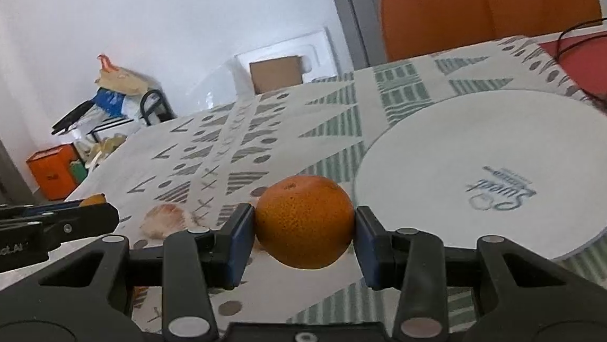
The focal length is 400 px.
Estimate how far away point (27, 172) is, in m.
2.336
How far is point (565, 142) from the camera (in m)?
0.265
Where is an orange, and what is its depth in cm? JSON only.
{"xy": [305, 216], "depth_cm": 12.4}
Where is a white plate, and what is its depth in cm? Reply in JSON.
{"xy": [534, 169], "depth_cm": 27.2}
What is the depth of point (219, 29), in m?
1.853
